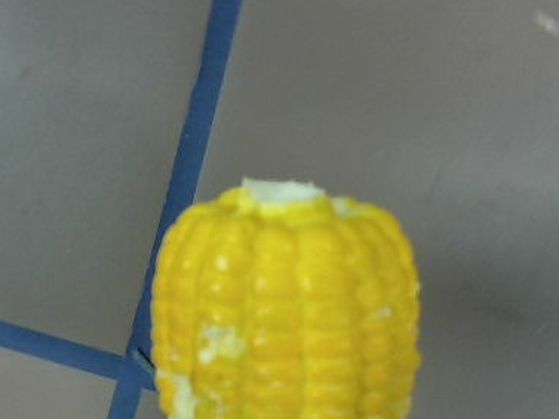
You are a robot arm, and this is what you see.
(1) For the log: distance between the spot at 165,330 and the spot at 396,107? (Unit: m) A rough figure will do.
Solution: 0.15 metres
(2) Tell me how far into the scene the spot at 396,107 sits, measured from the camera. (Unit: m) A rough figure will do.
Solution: 0.24 metres
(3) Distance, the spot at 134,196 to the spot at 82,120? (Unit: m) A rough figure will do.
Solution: 0.03 metres
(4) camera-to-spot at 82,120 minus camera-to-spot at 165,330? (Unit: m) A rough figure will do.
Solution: 0.12 metres
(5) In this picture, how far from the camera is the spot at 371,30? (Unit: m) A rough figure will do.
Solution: 0.24 metres
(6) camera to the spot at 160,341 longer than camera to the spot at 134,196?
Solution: No
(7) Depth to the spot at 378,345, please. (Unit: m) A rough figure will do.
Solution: 0.12 metres
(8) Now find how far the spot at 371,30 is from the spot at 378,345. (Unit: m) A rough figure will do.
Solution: 0.15 metres
